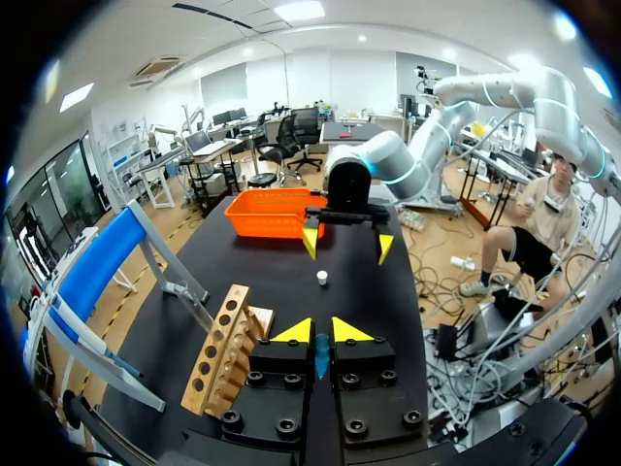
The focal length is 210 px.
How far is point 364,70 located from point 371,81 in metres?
0.315

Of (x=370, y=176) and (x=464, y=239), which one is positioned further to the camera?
(x=464, y=239)

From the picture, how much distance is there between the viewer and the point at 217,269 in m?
0.498

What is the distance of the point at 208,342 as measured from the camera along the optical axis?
0.260 m

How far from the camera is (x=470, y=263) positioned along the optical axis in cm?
140.7

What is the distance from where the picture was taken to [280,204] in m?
0.651

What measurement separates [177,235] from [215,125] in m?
4.350

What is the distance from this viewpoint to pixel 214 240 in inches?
23.24

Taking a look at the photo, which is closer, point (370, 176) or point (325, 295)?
point (370, 176)

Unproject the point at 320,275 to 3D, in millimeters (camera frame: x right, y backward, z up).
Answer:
(-1, -443, -69)

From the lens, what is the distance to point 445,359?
80.3cm

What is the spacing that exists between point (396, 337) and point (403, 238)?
12.13 inches

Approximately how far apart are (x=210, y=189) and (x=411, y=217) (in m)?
2.435

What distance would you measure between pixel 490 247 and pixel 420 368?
1.178 m

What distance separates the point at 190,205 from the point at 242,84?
3922 millimetres

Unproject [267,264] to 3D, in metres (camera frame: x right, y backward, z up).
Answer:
(-0.136, -0.508, -0.054)

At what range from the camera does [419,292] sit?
129.0cm

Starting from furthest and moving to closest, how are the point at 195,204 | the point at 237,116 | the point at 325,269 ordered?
the point at 237,116
the point at 195,204
the point at 325,269

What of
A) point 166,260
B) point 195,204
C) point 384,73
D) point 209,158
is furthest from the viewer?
point 384,73

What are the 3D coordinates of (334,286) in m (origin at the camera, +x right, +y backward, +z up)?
(0.029, -0.448, -0.096)

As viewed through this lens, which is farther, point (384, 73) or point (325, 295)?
point (384, 73)

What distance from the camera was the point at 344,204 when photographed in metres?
0.336

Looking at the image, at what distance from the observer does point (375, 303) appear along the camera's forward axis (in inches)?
16.08
